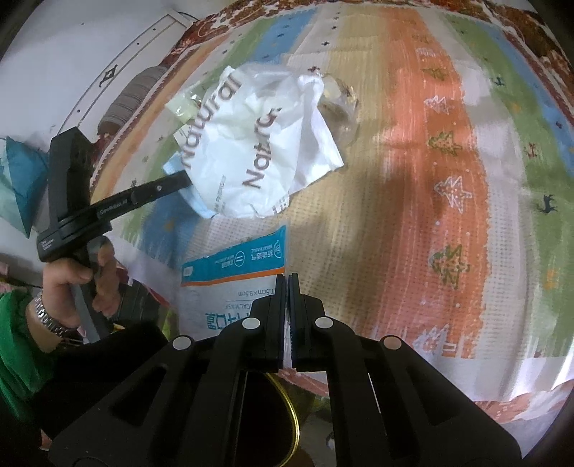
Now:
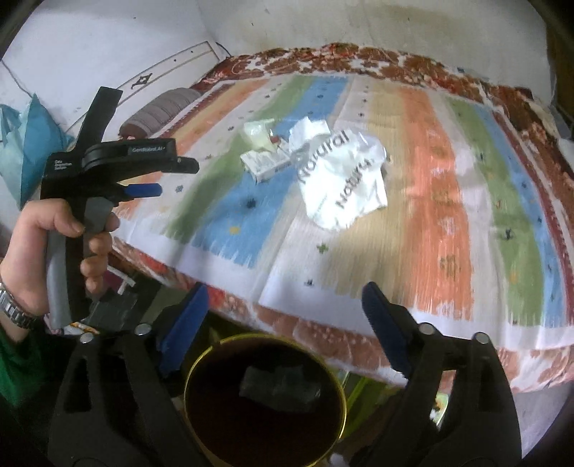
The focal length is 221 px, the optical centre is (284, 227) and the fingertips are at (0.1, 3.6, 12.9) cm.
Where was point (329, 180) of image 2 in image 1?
[228, 153]
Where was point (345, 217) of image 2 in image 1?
[266, 200]
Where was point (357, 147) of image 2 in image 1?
[255, 93]
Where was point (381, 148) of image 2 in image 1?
[299, 85]
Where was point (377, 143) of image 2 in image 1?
[288, 80]
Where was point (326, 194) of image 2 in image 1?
[224, 176]
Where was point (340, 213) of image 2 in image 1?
[255, 197]
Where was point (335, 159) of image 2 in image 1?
[228, 120]
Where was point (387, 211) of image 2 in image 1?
[348, 173]
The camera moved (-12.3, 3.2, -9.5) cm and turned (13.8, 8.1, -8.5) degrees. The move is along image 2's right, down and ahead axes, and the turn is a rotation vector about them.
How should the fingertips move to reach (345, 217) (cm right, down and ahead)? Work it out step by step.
In image 1: (266, 200)
Lens distortion: small
Corrected for the turn = (266, 200) rotated by (-13.8, -8.1, 8.5) degrees = (234, 249)
Shift in x = 234 - 345 = -111 px
Pixels from centre = 234 - 284 = -50 px
Depth = (focal length * move right - pixels from centre * move ahead) / shift = (221 * (-12.3) - (-50) * (-9.5)) / (-111) = (-2718.3 - 475) / (-111) = -3193.3 / (-111) = 28.8 cm
Right of the camera ~ 8.1 cm
Down from the camera ~ -1.3 cm
From the fingertips = (right, down, depth) - fingertips = (8.1, -1.3, 28.8) - (0.1, 3.6, 12.9) = (8.0, -4.9, 15.9) cm
If I closed now, would that point be between the fingertips? no
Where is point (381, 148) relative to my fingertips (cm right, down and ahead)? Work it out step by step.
In image 1: (299, 85)
Lens distortion: too large to triangulate
Estimated depth ~ 23.8 cm
Right of the camera ~ 11.7 cm
Down from the camera ~ -9.5 cm
From the fingertips = (right, down, depth) - fingertips = (11.7, -9.5, 23.8) - (0.1, 3.6, 12.9) = (11.6, -13.1, 10.9) cm
If I closed now, would that point be between the fingertips? no
